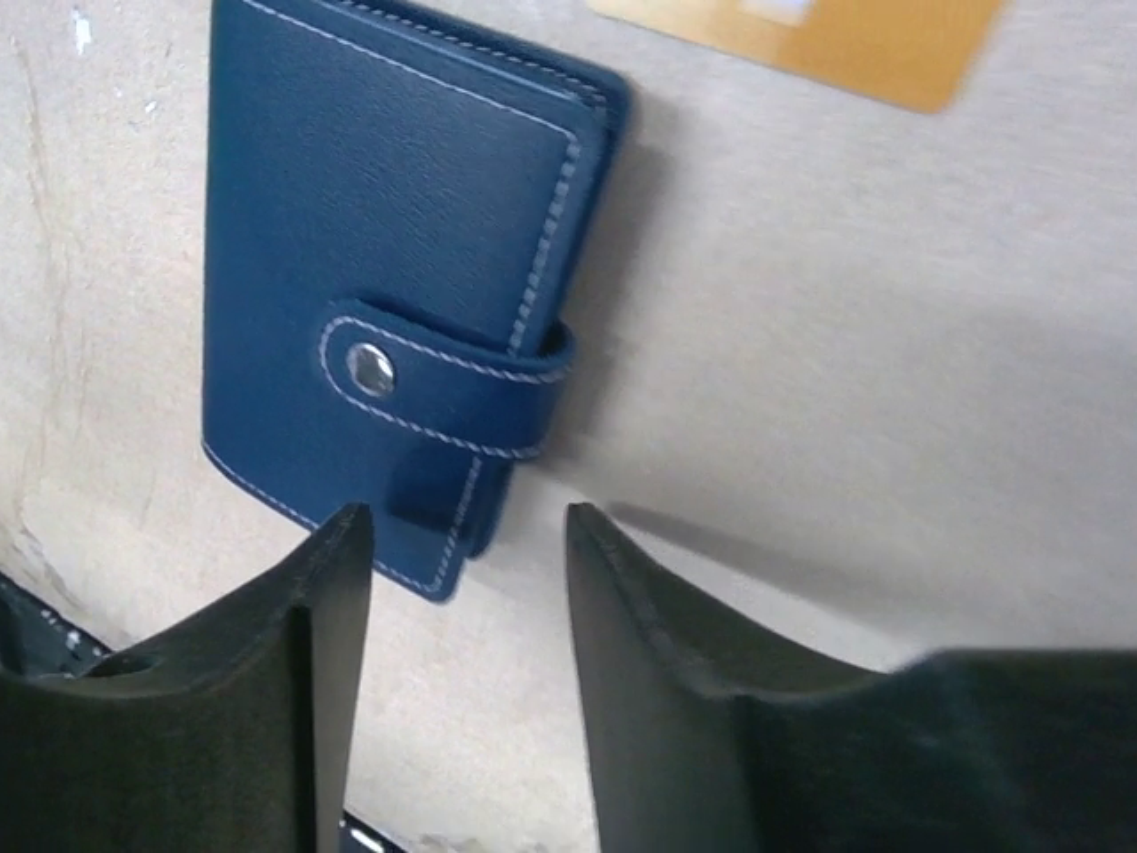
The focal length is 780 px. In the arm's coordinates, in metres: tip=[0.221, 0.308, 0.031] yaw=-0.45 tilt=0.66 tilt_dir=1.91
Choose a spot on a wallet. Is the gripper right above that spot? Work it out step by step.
Wallet: at (416, 134)
Spot straight below the gripper: (467, 517)
Error right in the picture ≈ -0.005 m
Error up in the picture ≈ 0.070 m
Picture right, in the arm's axes = (cos(yaw), sin(yaw)) = (cos(-0.45), sin(-0.45)) = (0.900, -0.435)
Picture up, in the arm's axes = (-sin(yaw), cos(yaw)) = (0.435, 0.900)
Move = error right · picture right + error up · picture up = -0.005 · (0.900, -0.435) + 0.070 · (0.435, 0.900) = (0.026, 0.065) m
Goal = tip + move = (0.221, 0.308) + (0.026, 0.065) = (0.247, 0.373) m
Length of the move = √(0.026² + 0.065²) = 0.070 m
Lined up (within 0.02 m)? 0.070 ≥ 0.02, so no
